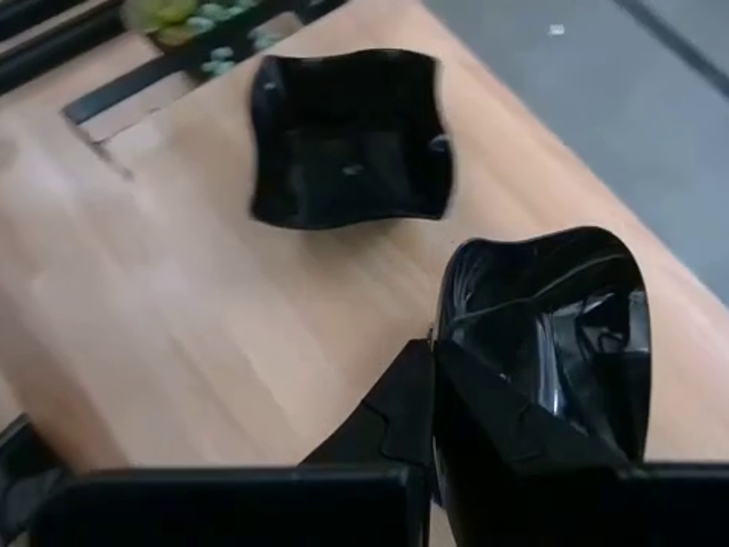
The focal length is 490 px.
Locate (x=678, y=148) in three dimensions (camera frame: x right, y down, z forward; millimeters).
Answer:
(827, -330, 1244)

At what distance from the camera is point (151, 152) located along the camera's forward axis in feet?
0.843

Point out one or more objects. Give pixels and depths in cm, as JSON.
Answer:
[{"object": "glossy black mini plate", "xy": [549, 342], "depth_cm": 12.7}]

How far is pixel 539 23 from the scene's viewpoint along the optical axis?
1.383 meters

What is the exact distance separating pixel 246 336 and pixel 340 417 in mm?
56

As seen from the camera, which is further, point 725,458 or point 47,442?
point 47,442

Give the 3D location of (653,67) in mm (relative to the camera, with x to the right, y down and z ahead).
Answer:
(814, -578, 1328)

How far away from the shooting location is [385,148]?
22.4 cm

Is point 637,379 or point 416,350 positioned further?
point 637,379

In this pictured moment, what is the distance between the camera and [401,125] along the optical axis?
0.225 metres

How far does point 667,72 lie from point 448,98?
4.616 feet

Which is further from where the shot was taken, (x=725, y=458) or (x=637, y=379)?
(x=725, y=458)

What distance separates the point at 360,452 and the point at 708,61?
1722 millimetres

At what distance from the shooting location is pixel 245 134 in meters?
0.260

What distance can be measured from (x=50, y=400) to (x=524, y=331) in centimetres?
36.6

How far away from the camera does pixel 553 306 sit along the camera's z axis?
0.423ft

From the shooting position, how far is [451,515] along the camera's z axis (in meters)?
0.085

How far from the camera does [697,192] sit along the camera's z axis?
3.942 ft
